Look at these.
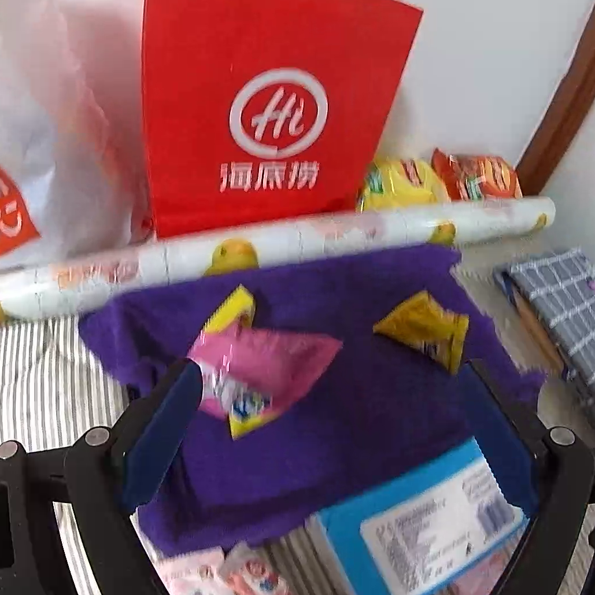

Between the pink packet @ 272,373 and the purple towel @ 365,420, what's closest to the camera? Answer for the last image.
The pink packet
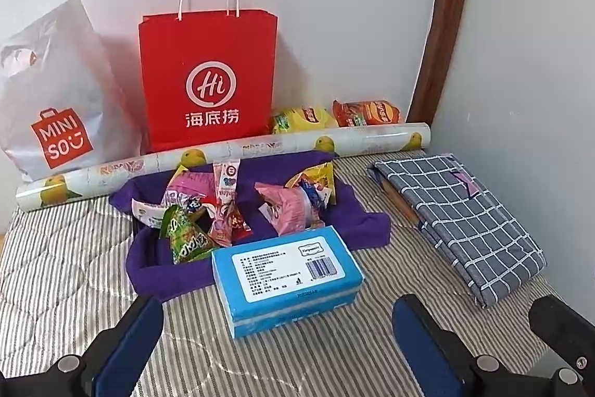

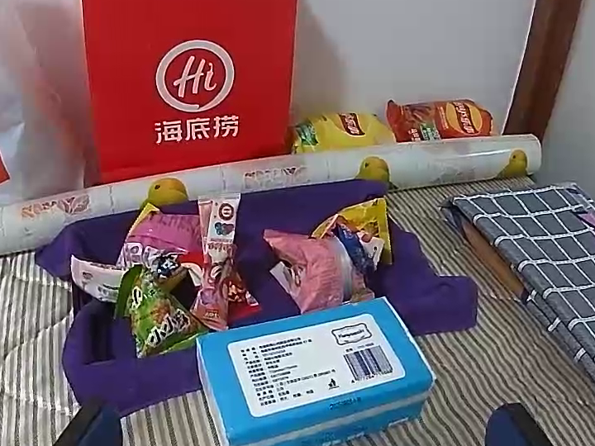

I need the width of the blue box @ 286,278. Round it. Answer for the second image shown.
Around 10 centimetres
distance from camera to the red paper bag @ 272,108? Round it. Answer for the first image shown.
Around 27 centimetres
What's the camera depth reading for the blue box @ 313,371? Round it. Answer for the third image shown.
Around 35 centimetres
